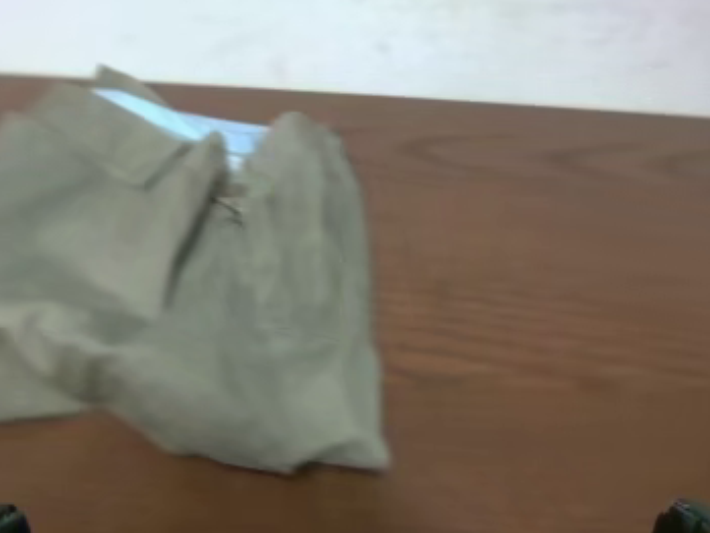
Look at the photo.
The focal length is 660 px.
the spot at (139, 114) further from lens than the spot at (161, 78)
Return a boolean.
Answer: false
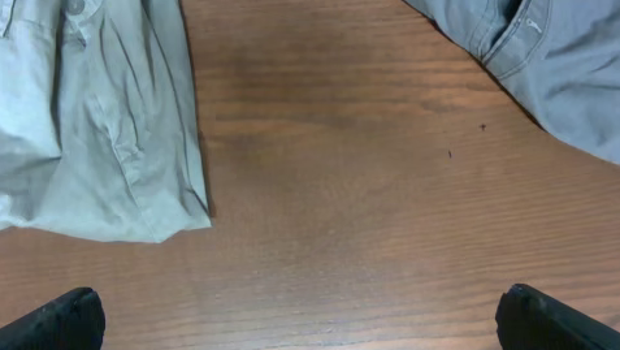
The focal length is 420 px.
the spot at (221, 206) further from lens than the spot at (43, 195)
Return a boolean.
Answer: true
